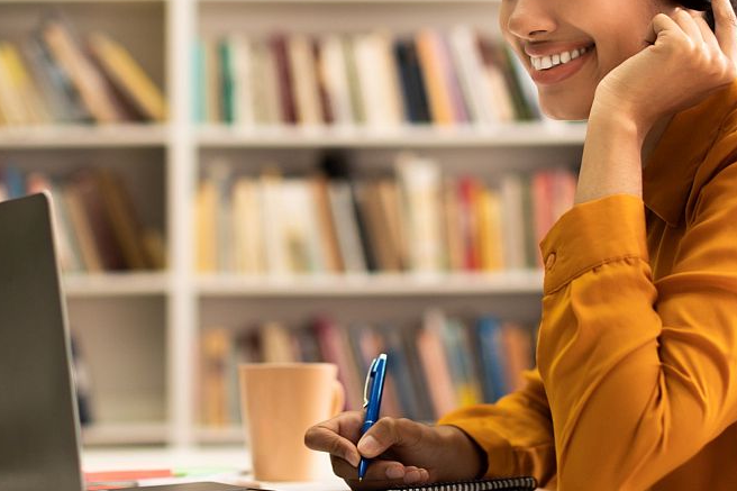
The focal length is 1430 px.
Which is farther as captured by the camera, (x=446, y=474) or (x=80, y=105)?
(x=80, y=105)

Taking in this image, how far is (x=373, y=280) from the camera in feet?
12.0

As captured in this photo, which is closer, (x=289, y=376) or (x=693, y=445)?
(x=693, y=445)

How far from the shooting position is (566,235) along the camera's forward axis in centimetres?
113

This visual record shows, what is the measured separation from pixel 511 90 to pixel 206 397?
1115mm

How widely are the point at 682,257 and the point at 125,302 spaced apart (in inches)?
115

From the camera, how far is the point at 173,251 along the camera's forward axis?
12.0ft

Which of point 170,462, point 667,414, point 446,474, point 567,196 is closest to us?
point 667,414

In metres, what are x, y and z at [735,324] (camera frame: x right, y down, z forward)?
(0.28, 0.06, 1.07)

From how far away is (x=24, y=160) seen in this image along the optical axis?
12.8 feet

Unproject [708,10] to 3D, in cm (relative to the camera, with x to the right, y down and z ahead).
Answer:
(33, -22, 136)

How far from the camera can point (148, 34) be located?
3920mm

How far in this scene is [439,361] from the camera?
369 centimetres

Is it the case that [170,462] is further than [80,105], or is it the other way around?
[80,105]

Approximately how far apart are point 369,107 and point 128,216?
0.68 meters

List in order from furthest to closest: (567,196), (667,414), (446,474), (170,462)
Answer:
1. (567,196)
2. (170,462)
3. (446,474)
4. (667,414)

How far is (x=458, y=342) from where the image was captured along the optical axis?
12.2 feet

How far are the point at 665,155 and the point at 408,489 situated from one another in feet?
1.23

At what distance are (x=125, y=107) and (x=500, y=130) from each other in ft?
3.19

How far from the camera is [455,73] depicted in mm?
3718

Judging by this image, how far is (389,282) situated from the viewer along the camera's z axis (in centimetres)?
366

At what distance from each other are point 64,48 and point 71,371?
2852mm

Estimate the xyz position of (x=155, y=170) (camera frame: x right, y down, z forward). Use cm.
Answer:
(-58, -21, 391)
